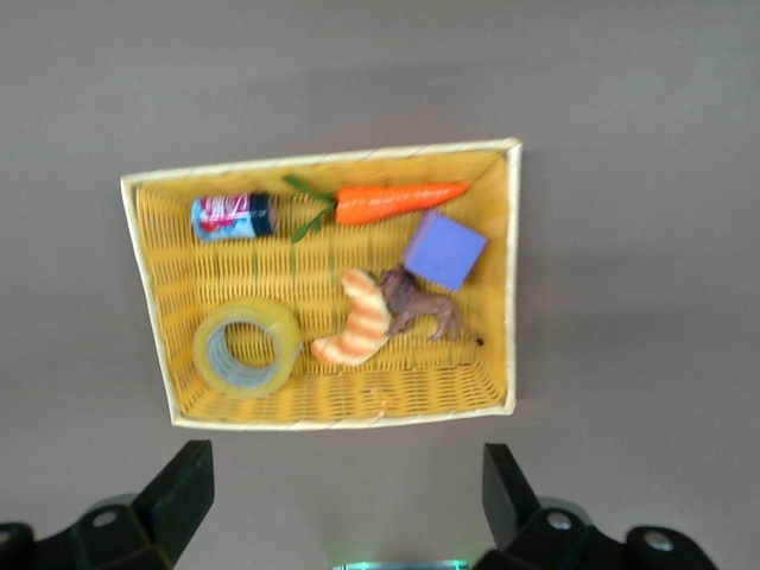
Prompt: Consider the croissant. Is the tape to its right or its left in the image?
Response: left

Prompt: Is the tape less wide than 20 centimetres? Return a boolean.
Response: true

